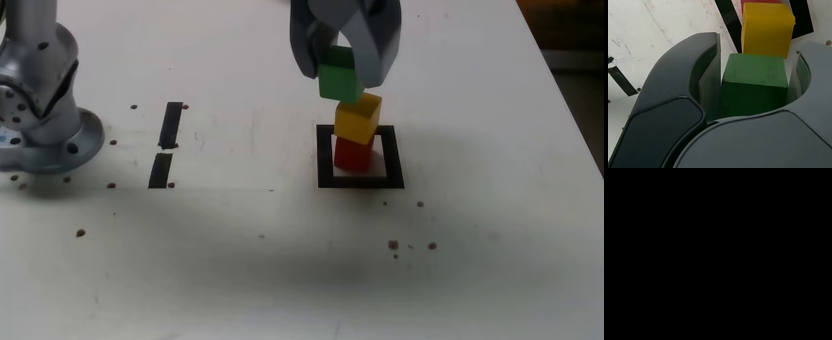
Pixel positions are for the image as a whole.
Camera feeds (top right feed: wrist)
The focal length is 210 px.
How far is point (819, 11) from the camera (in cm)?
24.7
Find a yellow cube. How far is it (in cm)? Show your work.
Pixel: (767, 29)
Edges: (742, 28), (791, 31)
Size in pixels = sqrt((791 - 742)^2 + (31 - 28)^2) = 49 px
Actual size ≈ 4.2 cm
Distance = focal length * actual size / size in pixels = 210 * 4.2 / 49 = 18.0 cm
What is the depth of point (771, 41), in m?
0.184
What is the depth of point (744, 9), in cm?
20.1
